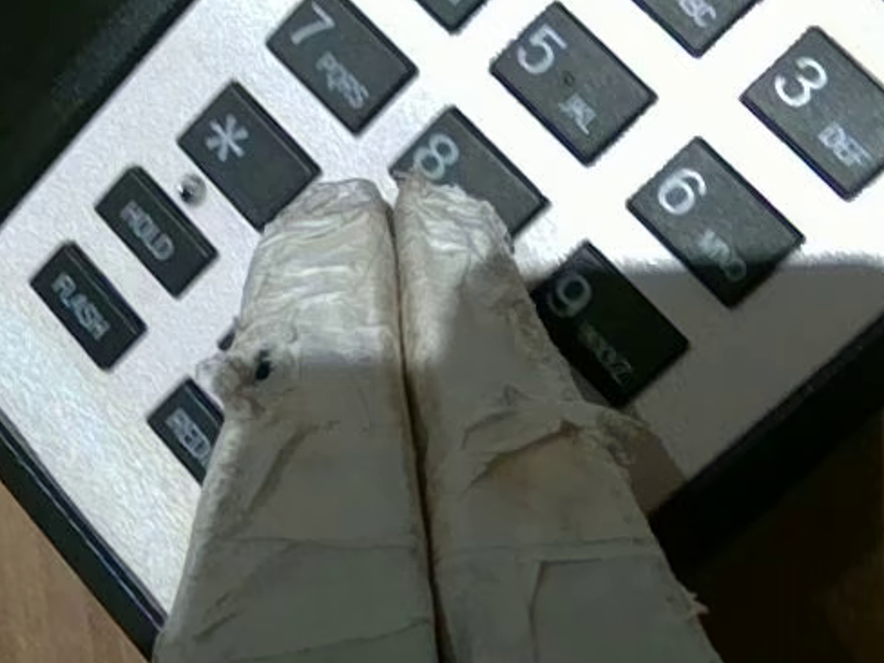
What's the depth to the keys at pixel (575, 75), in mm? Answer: roughly 121 mm
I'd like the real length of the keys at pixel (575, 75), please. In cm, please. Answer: roughly 1.4 cm
